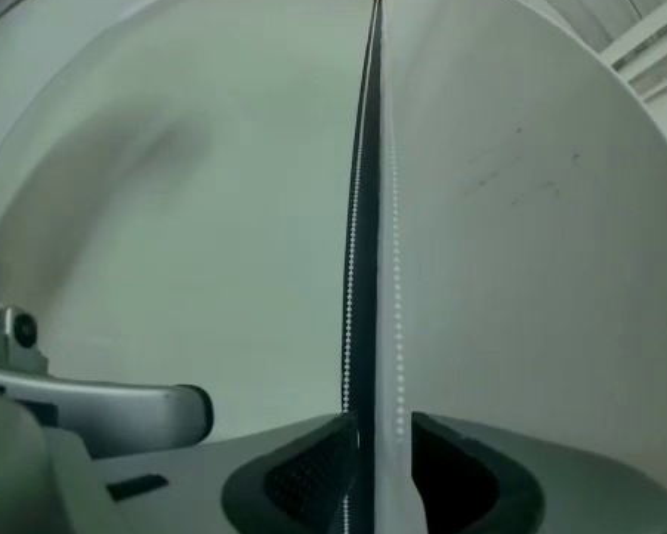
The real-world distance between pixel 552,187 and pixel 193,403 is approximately 15.0 centimeters.
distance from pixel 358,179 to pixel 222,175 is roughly 15.1 centimeters
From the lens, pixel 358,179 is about 26.5 centimeters away.
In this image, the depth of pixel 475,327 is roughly 9.8 centimeters.
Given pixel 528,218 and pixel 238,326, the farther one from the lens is pixel 238,326.
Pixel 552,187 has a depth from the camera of 5.4 centimeters.
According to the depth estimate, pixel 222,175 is 23.8 centimeters from the camera.
